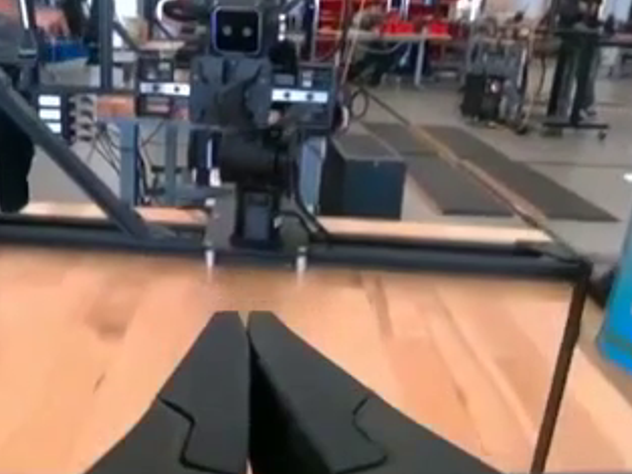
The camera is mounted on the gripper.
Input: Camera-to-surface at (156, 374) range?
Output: approximately 52.8 cm
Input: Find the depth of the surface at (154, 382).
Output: approximately 51.8 cm
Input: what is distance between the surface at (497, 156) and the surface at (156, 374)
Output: approximately 445.7 cm
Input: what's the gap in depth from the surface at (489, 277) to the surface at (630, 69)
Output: approximately 484.7 cm
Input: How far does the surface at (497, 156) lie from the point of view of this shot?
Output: approximately 473.6 cm
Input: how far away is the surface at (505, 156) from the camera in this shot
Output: approximately 474.7 cm
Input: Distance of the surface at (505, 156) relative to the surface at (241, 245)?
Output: approximately 422.1 cm
